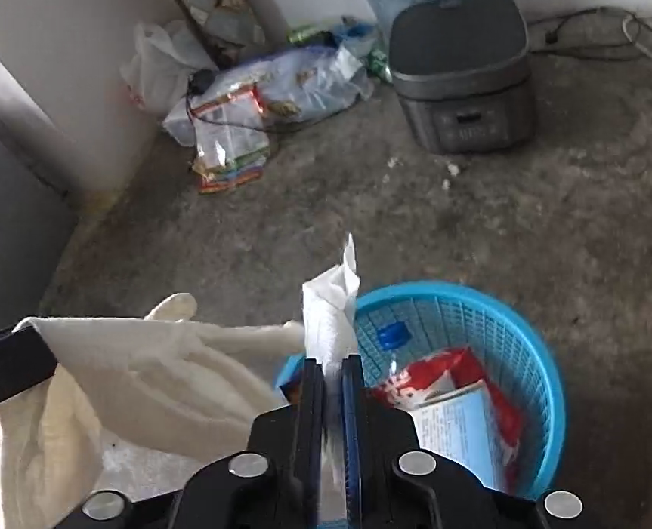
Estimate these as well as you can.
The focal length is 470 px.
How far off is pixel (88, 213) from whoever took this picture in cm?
121.2
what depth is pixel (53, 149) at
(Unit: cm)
109.3
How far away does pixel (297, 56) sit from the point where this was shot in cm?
104.0
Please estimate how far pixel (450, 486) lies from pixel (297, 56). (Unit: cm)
111.2
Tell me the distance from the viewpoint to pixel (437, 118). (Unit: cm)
71.3
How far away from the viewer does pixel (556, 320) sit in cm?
56.0
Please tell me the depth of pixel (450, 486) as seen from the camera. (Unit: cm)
7.1
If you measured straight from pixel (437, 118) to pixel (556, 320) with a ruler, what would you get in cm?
36.9
